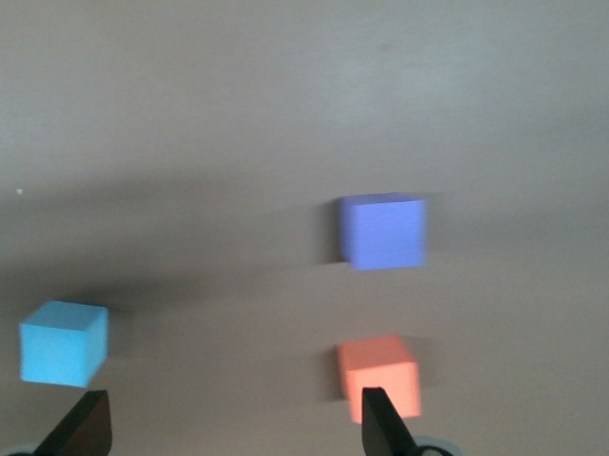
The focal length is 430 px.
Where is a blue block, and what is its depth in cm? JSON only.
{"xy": [65, 343], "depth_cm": 40.2}
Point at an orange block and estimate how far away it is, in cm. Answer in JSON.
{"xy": [381, 375], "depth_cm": 41.3}
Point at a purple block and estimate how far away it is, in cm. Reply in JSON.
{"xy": [384, 231], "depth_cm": 37.3}
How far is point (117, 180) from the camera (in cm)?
41.8
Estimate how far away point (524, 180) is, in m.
0.427
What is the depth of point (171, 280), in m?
0.447
